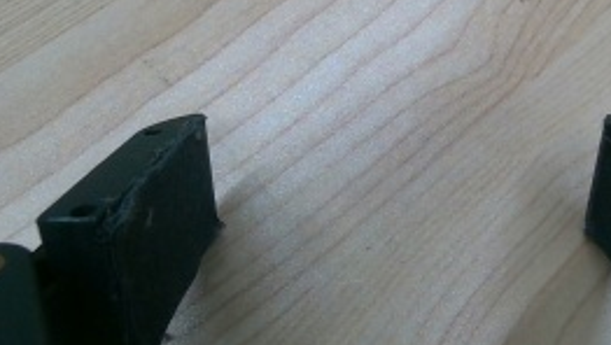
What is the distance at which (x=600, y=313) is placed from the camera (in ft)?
0.32

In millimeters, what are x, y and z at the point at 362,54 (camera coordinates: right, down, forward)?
(14, -29, 123)

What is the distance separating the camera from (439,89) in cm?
11.7

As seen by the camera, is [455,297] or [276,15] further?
[276,15]

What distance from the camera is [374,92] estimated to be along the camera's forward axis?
119mm

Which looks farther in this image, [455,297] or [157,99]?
[157,99]

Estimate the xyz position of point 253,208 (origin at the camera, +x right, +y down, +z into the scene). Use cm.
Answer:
(-1.1, 0.8, 11.4)

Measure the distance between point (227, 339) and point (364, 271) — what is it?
3.1 centimetres

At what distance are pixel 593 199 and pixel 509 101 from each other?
0.03 m

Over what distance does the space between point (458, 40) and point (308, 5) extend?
3.9 cm

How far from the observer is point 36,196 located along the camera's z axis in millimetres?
120

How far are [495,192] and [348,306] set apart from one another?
4.1cm

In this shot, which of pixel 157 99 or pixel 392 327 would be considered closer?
pixel 392 327

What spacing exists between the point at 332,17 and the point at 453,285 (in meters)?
0.07

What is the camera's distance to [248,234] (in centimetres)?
11.2

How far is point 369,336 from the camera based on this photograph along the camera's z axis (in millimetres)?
103

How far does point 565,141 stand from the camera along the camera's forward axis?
0.361 ft

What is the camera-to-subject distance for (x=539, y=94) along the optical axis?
0.11 metres

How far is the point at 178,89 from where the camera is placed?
0.409 feet

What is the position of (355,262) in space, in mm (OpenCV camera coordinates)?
(11, 19, 108)

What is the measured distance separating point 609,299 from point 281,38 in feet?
0.31
